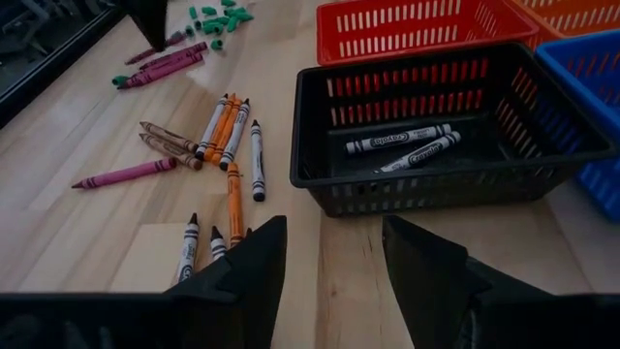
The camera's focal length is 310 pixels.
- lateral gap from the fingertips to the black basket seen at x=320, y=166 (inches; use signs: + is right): -0.2
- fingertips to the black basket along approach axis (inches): 4.3
